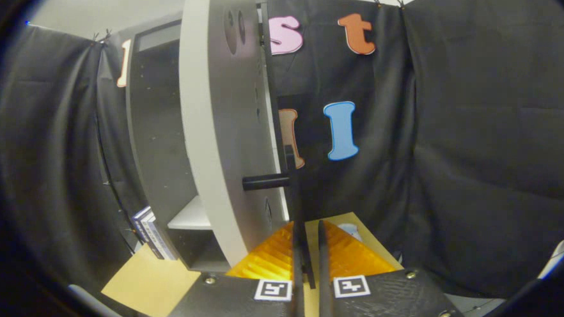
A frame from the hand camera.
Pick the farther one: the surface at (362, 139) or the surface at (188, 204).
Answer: the surface at (362, 139)
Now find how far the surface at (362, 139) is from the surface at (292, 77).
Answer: 47.9 centimetres
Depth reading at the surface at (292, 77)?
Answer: 89.0 centimetres
